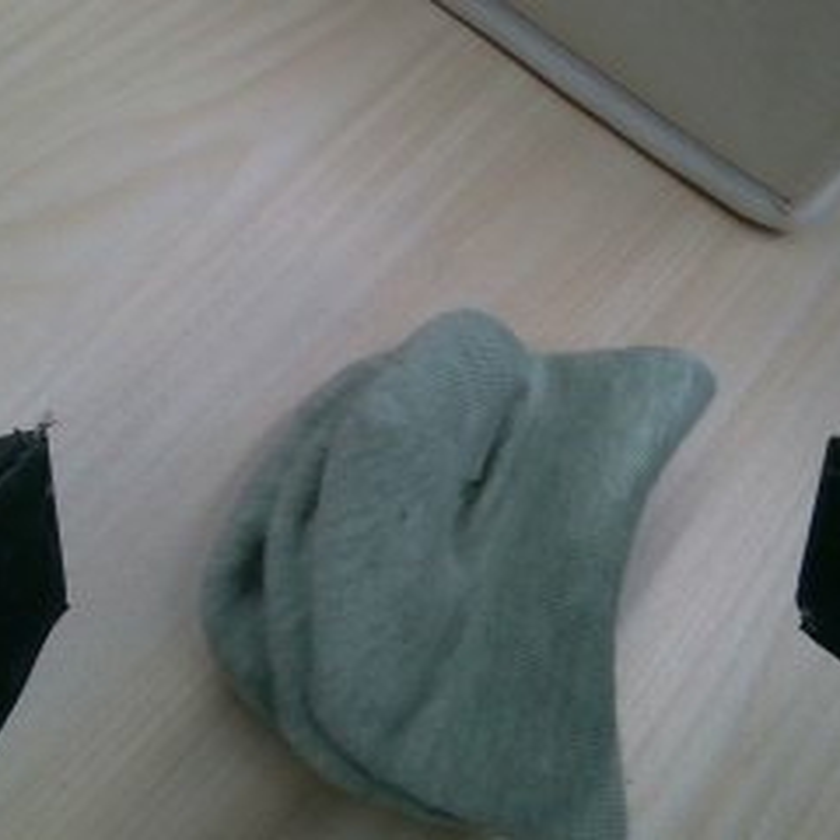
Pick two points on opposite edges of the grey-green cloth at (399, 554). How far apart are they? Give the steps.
Real size ≈ 6.5 cm
Edges: (232, 521), (616, 598)
Size in the image = √((616 - 232)² + (598 - 521)²) = 392 px
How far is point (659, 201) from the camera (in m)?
0.201
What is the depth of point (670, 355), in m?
0.129
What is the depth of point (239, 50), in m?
0.203
